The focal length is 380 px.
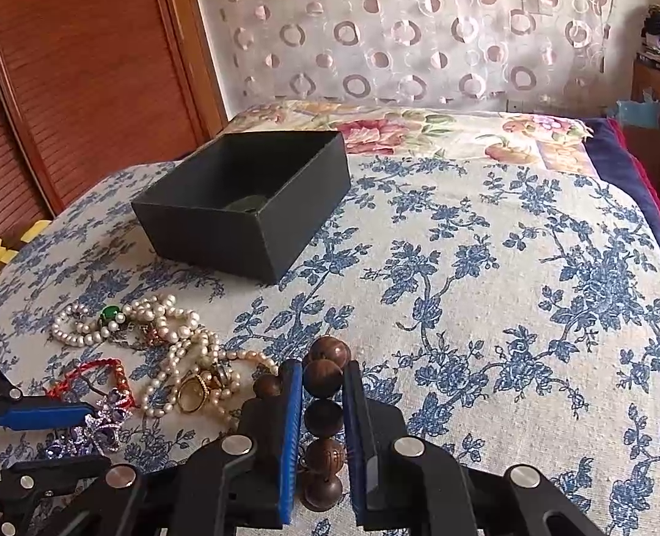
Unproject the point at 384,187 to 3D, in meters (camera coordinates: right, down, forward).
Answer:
(0.048, -0.071, 0.325)

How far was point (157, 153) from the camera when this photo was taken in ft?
3.913

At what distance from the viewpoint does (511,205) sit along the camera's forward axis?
27.8 cm

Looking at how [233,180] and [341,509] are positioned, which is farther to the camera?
[233,180]

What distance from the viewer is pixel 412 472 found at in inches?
2.80

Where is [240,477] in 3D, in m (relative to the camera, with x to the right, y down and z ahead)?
(-0.019, 0.045, 0.070)

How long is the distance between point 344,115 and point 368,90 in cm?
81.2

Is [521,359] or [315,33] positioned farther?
[315,33]

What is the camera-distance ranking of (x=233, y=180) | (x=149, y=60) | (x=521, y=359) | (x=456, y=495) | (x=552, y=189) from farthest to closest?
(x=149, y=60) → (x=233, y=180) → (x=552, y=189) → (x=521, y=359) → (x=456, y=495)

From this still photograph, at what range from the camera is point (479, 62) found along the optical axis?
168.0 cm

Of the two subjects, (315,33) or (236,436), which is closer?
(236,436)

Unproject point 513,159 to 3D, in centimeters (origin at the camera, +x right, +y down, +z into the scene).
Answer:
(51.4, -30.6, 93.9)

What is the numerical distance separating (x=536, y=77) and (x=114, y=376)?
2154 mm

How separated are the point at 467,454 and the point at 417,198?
0.214m

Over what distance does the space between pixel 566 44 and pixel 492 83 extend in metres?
0.499

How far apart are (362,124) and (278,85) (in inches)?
45.41

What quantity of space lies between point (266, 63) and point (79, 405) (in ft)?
7.603

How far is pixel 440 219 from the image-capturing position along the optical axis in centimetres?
27.7

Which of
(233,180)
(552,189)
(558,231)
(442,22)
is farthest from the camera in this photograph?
(442,22)

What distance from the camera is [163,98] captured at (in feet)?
3.856

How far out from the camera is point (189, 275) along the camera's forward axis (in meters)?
0.273

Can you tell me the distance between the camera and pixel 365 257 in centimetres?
25.6

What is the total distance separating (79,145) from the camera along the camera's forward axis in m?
0.879
